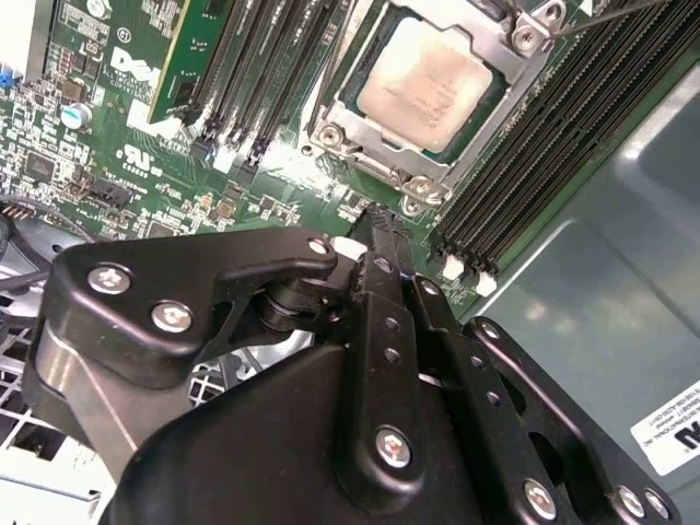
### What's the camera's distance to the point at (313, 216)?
Approximately 20.9 cm

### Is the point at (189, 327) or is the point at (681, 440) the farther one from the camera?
The point at (681, 440)

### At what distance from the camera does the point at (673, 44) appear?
Approximately 16.7 cm

